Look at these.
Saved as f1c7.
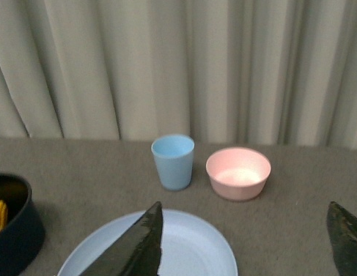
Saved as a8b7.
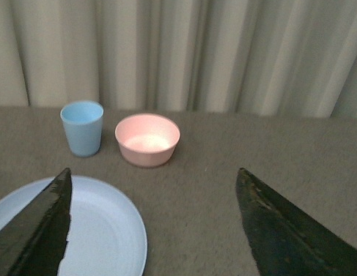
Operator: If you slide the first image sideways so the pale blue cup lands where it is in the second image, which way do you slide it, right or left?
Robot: left
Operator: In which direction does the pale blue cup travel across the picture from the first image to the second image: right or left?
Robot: left
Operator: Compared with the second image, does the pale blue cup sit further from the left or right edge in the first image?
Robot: left
